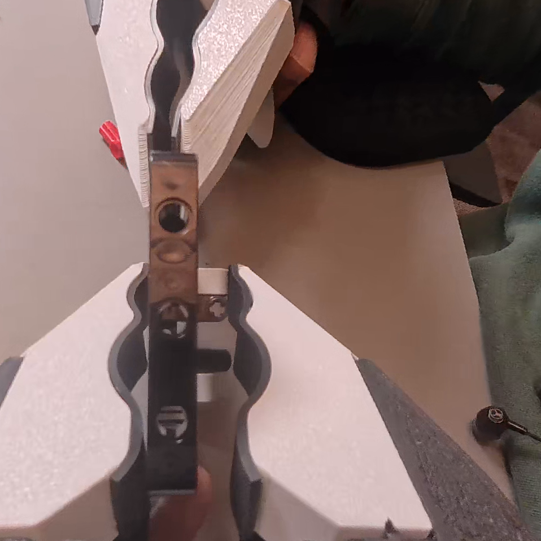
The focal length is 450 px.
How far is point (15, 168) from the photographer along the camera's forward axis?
0.17 meters

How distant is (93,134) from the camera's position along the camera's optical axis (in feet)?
0.66

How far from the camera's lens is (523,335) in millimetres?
252

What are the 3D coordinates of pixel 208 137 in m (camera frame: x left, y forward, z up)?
(0.019, 0.131, 0.037)

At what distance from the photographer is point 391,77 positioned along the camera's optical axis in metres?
0.30

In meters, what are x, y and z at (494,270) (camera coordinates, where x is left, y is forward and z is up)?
(-0.121, 0.281, -0.002)

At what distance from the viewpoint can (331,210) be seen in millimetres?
253

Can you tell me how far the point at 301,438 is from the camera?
0.08 metres

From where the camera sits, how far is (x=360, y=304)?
23.0cm

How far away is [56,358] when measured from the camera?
0.09m

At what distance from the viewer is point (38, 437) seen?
69 mm
